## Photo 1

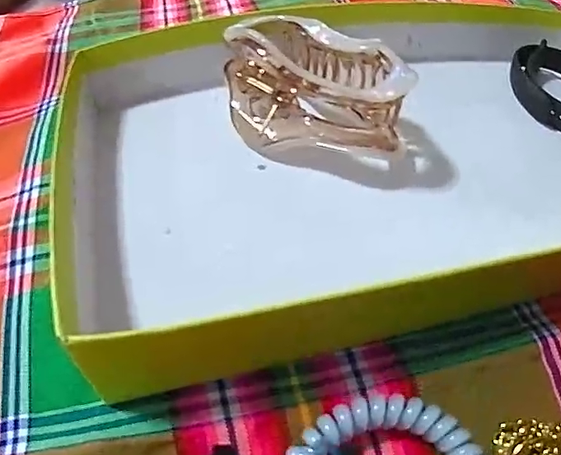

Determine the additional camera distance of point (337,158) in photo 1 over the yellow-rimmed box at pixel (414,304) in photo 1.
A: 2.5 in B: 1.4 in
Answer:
A: 2.5 in
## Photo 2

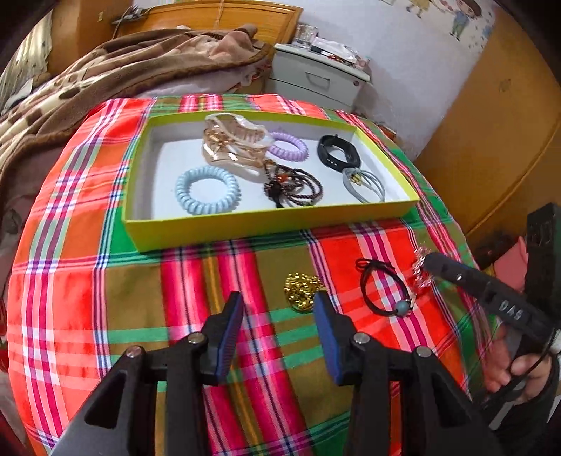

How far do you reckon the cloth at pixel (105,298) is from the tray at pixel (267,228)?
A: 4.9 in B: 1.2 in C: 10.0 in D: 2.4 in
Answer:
A: 4.9 in
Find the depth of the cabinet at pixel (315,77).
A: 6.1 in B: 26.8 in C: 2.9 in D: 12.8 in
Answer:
B: 26.8 in
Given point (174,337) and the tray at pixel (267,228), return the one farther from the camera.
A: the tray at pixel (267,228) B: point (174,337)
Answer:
A: the tray at pixel (267,228)
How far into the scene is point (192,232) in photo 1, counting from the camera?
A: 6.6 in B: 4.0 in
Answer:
A: 6.6 in
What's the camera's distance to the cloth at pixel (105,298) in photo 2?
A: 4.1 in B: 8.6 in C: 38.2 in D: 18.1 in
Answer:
A: 4.1 in
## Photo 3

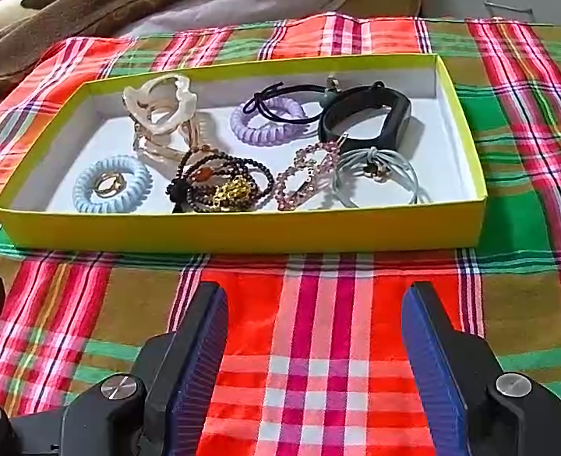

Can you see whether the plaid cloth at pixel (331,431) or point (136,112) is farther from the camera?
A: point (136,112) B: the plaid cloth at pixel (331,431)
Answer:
A: point (136,112)
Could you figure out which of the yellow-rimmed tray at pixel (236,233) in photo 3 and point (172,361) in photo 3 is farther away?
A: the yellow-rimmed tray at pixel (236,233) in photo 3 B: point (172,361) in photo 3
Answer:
A: the yellow-rimmed tray at pixel (236,233) in photo 3
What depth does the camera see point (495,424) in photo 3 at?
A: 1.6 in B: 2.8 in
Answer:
B: 2.8 in
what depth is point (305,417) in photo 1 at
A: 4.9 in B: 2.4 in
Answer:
A: 4.9 in
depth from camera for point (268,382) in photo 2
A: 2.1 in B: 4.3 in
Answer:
B: 4.3 in
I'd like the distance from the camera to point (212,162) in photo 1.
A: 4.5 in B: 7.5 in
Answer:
B: 7.5 in
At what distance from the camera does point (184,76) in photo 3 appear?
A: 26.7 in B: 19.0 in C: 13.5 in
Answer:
C: 13.5 in
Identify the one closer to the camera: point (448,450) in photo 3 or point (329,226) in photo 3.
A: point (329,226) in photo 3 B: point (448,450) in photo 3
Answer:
B: point (448,450) in photo 3
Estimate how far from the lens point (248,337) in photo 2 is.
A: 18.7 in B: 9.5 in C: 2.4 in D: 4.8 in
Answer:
D: 4.8 in
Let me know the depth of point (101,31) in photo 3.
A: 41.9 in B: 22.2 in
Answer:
B: 22.2 in
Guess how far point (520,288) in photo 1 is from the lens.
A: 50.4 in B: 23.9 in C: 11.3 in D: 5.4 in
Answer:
D: 5.4 in
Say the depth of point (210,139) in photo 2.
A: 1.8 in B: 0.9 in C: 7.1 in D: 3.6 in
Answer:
C: 7.1 in
